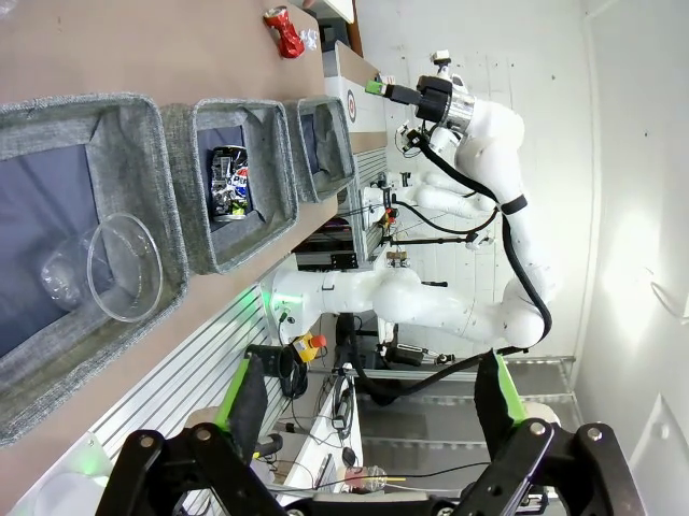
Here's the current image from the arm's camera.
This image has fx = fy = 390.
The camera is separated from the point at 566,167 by 333.9 cm.
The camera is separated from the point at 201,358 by 75.9 cm.
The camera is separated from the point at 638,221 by 243.7 cm.
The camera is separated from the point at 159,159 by 35.2 cm.
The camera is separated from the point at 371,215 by 222.2 cm.
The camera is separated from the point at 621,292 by 275.6 cm.
